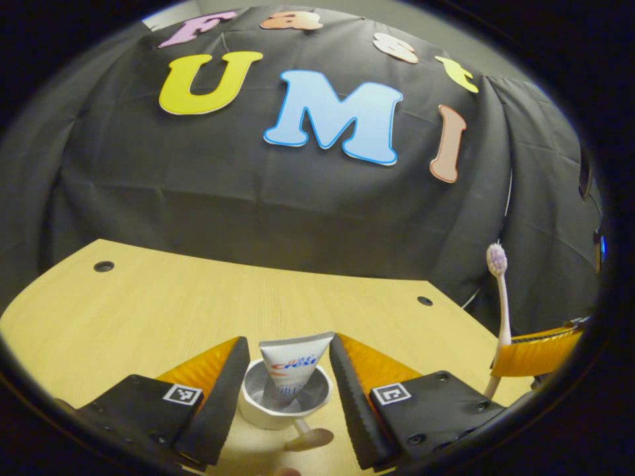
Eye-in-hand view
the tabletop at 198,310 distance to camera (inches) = 13.1
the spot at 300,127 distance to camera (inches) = 19.8
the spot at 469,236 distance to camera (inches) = 24.5
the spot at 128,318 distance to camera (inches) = 9.0
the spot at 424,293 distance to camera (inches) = 25.4
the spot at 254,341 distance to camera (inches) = 12.0
